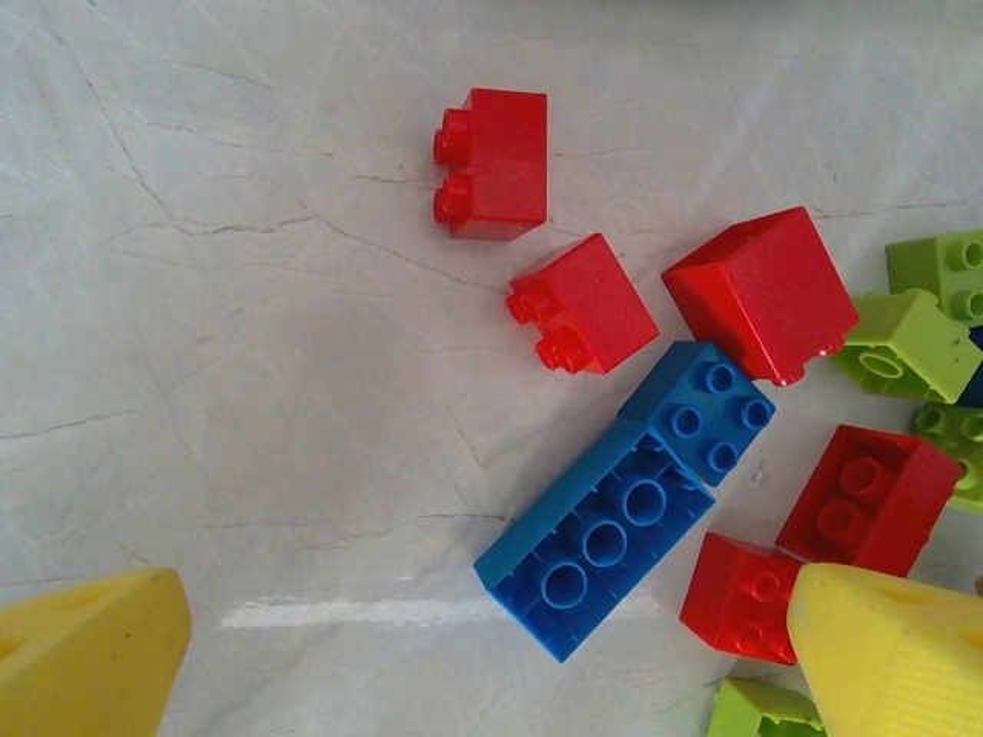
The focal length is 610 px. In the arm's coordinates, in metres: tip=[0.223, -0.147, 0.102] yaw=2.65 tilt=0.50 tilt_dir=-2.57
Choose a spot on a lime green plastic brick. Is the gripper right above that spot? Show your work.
Lime green plastic brick: pixel (906, 352)
Going straight down, the gripper lands at: (409, 484)
Offset right in the image ≈ 0.141 m
Offset up in the image ≈ 0.038 m
Image right, in the arm's axes = (cos(yaw), sin(yaw)) = (cos(2.65), sin(2.65)) = (-0.882, 0.472)
Image up, in the arm's axes = (-sin(yaw), cos(yaw)) = (-0.472, -0.882)
Move = offset right * image right + offset up * image up = 0.141 * (-0.882, 0.472) + 0.038 * (-0.472, -0.882) = (-0.142, 0.033) m
Goal = tip + move = (0.223, -0.147) + (-0.142, 0.033) = (0.081, -0.114) m
Length of the move = sqrt((-0.142)^2 + 0.033^2) = 0.146 m
Lined up (within 0.02 m)? 0.146 >= 0.02, so no
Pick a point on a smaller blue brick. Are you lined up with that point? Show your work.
Smaller blue brick: pixel (698, 399)
Going straight down, the gripper lands at: (409, 484)
Offset right in the image ≈ 0.081 m
Offset up in the image ≈ 0.024 m
Image right, in the arm's axes = (cos(yaw), sin(yaw)) = (cos(2.65), sin(2.65)) = (-0.882, 0.472)
Image up, in the arm's axes = (-sin(yaw), cos(yaw)) = (-0.472, -0.882)
Move = offset right * image right + offset up * image up = 0.081 * (-0.882, 0.472) + 0.024 * (-0.472, -0.882) = (-0.083, 0.017) m
Goal = tip + move = (0.223, -0.147) + (-0.083, 0.017) = (0.140, -0.130) m
Length of the move = sqrt((-0.083)^2 + 0.017^2) = 0.085 m
Lined up (within 0.02 m)? 0.085 >= 0.02, so no
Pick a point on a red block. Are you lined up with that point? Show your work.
Red block: pixel (759, 292)
Going straight down, the gripper lands at: (409, 484)
Offset right in the image ≈ 0.091 m
Offset up in the image ≈ 0.054 m
Image right, in the arm's axes = (cos(yaw), sin(yaw)) = (cos(2.65), sin(2.65)) = (-0.882, 0.472)
Image up, in the arm's axes = (-sin(yaw), cos(yaw)) = (-0.472, -0.882)
Move = offset right * image right + offset up * image up = 0.091 * (-0.882, 0.472) + 0.054 * (-0.472, -0.882) = (-0.106, -0.005) m
Goal = tip + move = (0.223, -0.147) + (-0.106, -0.005) = (0.117, -0.152) m
Length of the move = sqrt((-0.106)^2 + (-0.005)^2) = 0.106 m
Lined up (within 0.02 m)? 0.106 >= 0.02, so no
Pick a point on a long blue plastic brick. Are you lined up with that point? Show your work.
Long blue plastic brick: pixel (622, 505)
Going straight down, the gripper lands at: (409, 484)
Offset right in the image ≈ 0.056 m
Offset up in the image ≈ -0.004 m
Image right, in the arm's axes = (cos(yaw), sin(yaw)) = (cos(2.65), sin(2.65)) = (-0.882, 0.472)
Image up, in the arm's axes = (-sin(yaw), cos(yaw)) = (-0.472, -0.882)
Move = offset right * image right + offset up * image up = 0.056 * (-0.882, 0.472) + (-0.004) * (-0.472, -0.882) = (-0.048, 0.030) m
Goal = tip + move = (0.223, -0.147) + (-0.048, 0.030) = (0.175, -0.117) m
Length of the move = sqrt((-0.048)^2 + 0.030^2) = 0.057 m
Lined up (within 0.02 m)? 0.057 >= 0.02, so no
